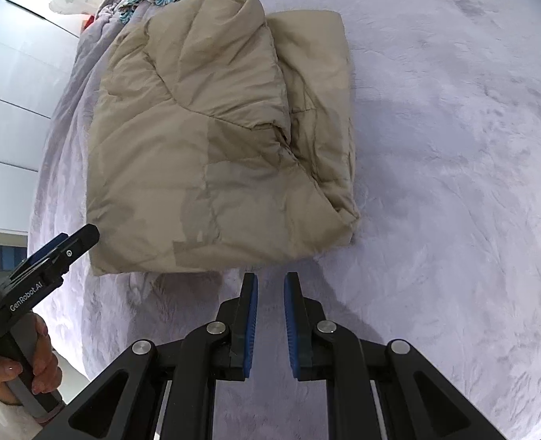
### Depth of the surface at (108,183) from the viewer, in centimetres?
18.1

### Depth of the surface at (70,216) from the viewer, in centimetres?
39.2

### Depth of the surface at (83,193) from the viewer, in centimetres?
37.9

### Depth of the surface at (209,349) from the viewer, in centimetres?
6.2

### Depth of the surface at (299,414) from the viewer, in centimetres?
17.9

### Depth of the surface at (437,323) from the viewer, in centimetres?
16.1

